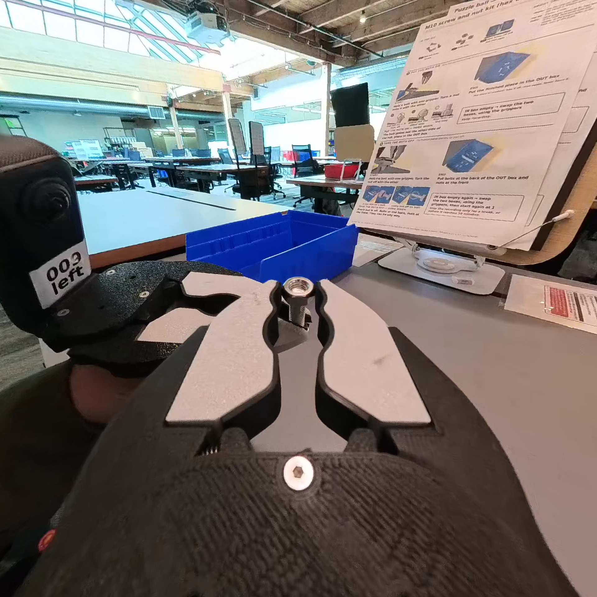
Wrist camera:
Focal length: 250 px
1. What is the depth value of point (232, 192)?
195.8 in
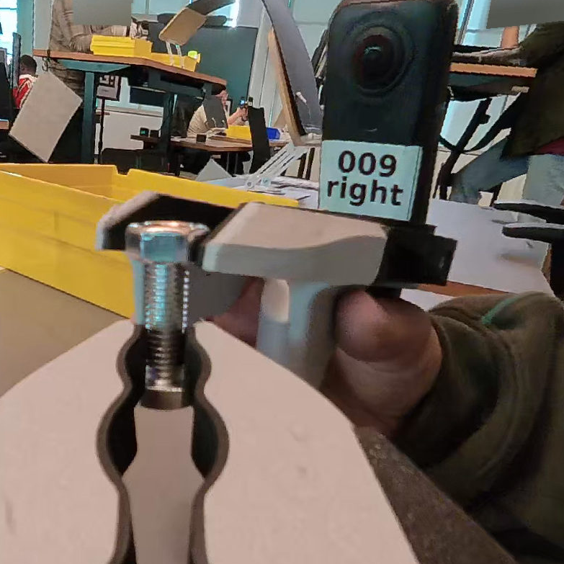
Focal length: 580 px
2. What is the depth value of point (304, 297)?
6.0 in
